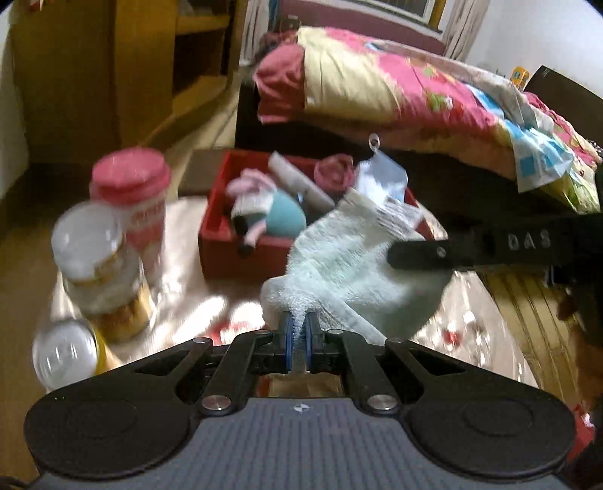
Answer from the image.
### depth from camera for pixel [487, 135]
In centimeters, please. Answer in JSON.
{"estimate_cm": 51.4}

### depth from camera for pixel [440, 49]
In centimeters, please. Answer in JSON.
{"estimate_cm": 206.4}

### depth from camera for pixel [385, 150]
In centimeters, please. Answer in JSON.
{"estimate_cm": 57.5}

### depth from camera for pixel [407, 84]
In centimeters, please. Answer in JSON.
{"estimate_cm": 48.1}

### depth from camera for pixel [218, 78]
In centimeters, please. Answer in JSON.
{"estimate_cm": 124.8}

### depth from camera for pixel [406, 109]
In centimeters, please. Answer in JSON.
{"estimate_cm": 48.1}

